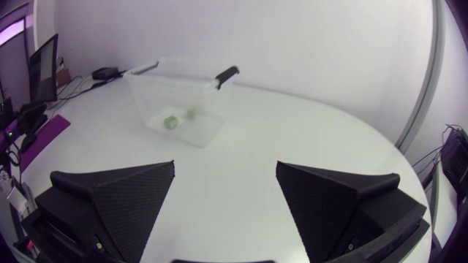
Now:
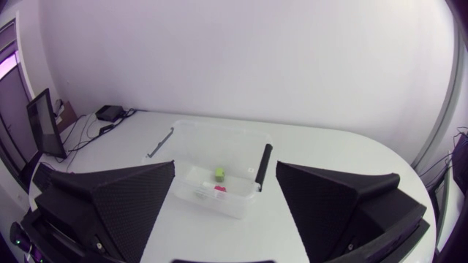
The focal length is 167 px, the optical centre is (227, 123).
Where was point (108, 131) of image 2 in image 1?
[100, 86]
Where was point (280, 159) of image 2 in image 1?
[252, 110]
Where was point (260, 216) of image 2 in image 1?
[223, 148]
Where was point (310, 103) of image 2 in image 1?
[287, 70]
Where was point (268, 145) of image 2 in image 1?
[233, 68]
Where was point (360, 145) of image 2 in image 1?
[337, 115]
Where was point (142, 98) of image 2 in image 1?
[137, 61]
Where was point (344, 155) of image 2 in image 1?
[319, 119]
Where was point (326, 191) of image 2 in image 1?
on the gripper
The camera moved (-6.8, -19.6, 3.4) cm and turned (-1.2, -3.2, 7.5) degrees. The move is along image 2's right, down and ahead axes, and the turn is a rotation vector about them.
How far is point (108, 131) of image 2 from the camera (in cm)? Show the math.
In image 1: (100, 86)
Lens distortion: too large to triangulate
Depth by eye ≈ 79.6 cm
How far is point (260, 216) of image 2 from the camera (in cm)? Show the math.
In image 1: (223, 148)
Lens distortion: too large to triangulate
Depth by eye ≈ 39.0 cm
